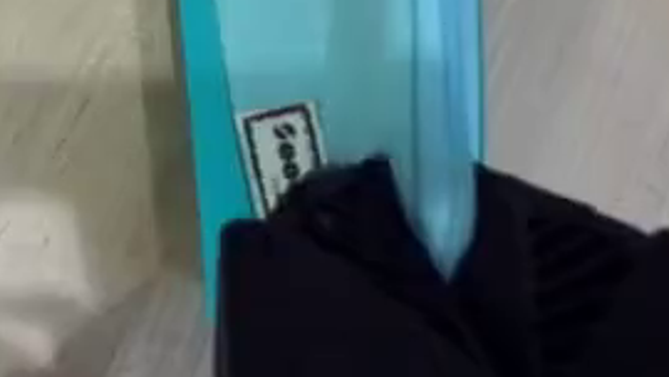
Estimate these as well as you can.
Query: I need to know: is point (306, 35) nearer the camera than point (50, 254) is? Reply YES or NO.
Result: YES
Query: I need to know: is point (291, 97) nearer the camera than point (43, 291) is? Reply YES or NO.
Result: YES
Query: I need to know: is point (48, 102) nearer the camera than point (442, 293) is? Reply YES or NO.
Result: NO
